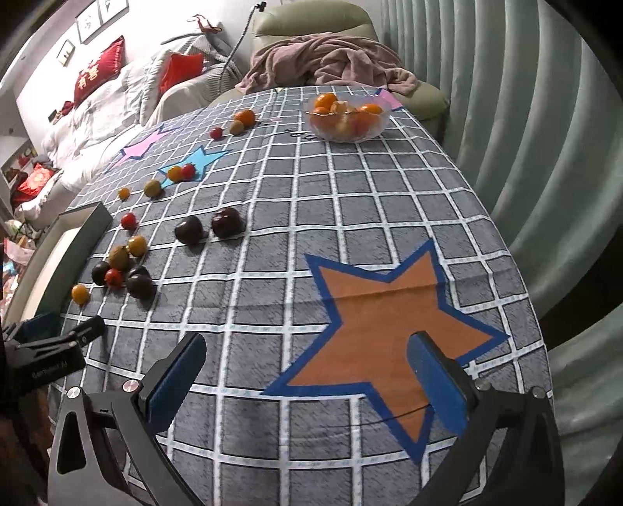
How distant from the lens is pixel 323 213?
20.8cm

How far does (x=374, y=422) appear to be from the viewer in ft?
0.355

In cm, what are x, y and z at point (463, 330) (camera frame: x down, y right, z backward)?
(4.3, 10.5, -13.0)

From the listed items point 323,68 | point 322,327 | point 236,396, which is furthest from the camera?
point 323,68

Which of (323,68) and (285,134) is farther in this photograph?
(323,68)

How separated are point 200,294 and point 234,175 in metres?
0.161

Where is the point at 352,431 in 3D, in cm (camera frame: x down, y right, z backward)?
(9.0, 2.5, -10.7)

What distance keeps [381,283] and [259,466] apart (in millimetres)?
140

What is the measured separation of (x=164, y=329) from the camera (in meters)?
0.155

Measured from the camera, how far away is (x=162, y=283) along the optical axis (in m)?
0.182

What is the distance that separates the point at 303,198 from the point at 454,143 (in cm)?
85.1

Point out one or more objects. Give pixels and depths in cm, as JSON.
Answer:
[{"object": "orange star", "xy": [386, 308], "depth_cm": 14.9}, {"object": "pink blanket", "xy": [327, 62], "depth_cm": 68.0}]

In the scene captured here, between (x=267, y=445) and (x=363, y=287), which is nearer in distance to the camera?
(x=267, y=445)

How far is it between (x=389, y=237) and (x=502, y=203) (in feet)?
1.948

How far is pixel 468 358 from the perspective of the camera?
0.387ft

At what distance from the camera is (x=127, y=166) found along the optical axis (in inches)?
15.06

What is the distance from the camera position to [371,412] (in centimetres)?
11.2

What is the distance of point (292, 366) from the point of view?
0.134 meters
